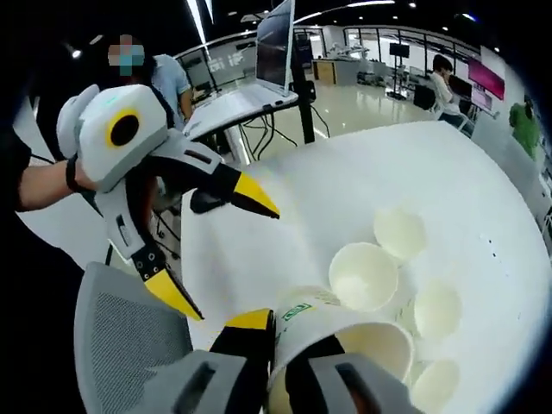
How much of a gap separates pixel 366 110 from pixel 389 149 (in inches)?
96.34

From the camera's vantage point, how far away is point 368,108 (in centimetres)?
212.7

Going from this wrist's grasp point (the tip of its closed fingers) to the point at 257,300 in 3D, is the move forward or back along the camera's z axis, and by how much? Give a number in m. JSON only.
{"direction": "forward", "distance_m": 0.112}

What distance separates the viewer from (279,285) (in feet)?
0.81

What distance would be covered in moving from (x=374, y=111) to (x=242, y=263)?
9.420 ft

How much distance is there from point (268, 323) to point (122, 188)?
0.15 m

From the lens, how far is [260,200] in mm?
140

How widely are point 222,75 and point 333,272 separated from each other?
549.1 centimetres

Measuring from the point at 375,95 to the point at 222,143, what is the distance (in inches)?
126.34

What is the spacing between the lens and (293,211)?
1.058 ft

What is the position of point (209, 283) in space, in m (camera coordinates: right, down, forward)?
(-0.110, 0.100, 0.268)

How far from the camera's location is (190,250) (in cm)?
31.4

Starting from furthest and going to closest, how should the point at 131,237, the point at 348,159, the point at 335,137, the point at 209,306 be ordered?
the point at 335,137, the point at 348,159, the point at 209,306, the point at 131,237

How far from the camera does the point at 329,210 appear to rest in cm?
31.1

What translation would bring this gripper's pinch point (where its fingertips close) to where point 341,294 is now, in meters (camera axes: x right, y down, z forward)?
(0.075, 0.042, 0.091)

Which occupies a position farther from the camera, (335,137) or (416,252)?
(335,137)

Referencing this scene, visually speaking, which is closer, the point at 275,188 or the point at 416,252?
the point at 416,252

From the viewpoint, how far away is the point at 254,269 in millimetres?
270

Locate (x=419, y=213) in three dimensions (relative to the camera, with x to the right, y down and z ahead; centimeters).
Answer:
(27.2, -1.7, 26.6)

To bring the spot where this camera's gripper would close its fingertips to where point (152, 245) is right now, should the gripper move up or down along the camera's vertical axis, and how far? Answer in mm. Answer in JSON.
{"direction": "up", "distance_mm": 38}

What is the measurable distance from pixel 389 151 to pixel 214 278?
50.3 cm

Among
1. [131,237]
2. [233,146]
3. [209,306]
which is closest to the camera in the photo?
[131,237]

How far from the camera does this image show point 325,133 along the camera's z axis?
69.28 inches

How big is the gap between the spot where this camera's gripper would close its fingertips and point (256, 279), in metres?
0.14

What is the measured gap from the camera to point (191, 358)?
46 mm

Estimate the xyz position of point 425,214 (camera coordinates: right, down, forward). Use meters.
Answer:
(0.287, -0.015, 0.262)
